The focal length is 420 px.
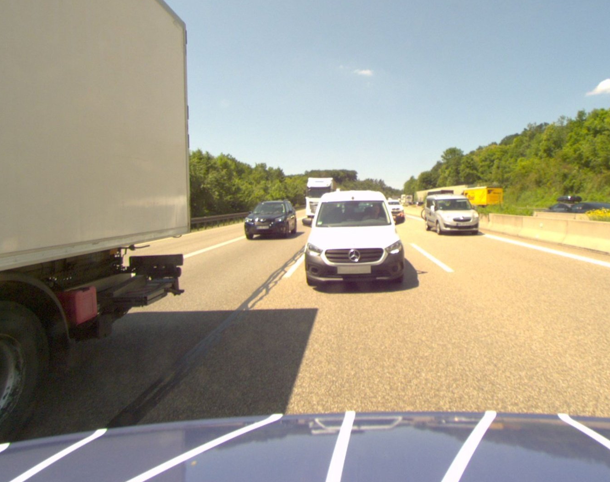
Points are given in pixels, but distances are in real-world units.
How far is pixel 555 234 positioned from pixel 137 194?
13.2 metres

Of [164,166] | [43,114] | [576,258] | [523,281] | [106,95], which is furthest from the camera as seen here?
[576,258]

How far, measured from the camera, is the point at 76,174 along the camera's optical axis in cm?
349

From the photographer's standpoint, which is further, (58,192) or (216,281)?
(216,281)

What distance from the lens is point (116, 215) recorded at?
4.06 m

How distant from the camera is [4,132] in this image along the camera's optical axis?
9.21ft

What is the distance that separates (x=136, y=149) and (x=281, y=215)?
46.9ft

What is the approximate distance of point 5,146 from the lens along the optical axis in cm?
282

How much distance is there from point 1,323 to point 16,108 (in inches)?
55.3

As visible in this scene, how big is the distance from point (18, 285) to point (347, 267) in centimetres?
470

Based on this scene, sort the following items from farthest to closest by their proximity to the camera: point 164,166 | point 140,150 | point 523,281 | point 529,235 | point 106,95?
1. point 529,235
2. point 523,281
3. point 164,166
4. point 140,150
5. point 106,95

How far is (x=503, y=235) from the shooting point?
17338 millimetres

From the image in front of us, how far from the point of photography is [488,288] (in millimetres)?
7435

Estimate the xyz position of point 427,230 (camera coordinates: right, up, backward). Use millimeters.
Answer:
(6477, 602, -21033)

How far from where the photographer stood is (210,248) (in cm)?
1633

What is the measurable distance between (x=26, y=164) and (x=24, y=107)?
0.38 m

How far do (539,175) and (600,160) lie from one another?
23.8 metres

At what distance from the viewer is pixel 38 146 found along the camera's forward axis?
309 cm

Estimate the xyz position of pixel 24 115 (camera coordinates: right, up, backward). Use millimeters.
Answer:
(-1849, 858, -2953)

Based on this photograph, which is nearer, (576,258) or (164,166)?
(164,166)

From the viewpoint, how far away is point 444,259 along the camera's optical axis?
37.0 ft

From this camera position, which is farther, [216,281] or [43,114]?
[216,281]

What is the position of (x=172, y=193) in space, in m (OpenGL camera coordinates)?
(-1.56, 0.59, -5.21)
